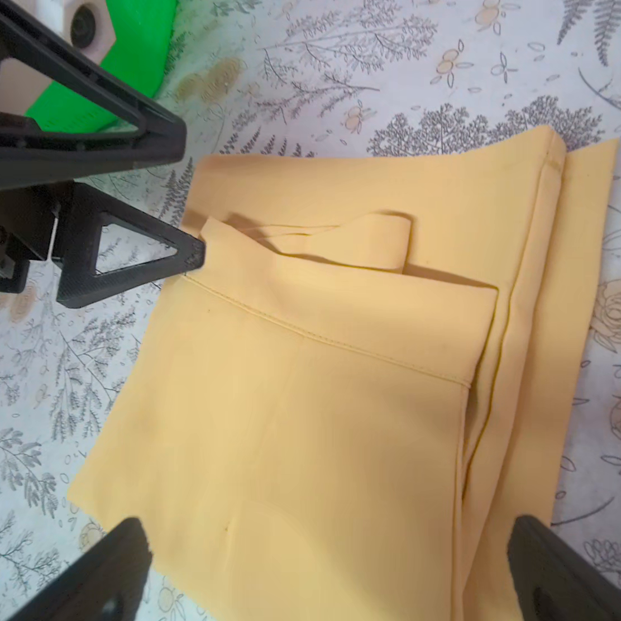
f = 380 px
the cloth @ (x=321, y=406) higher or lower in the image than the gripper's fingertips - Higher.
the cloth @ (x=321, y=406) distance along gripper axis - 7.4 centimetres.
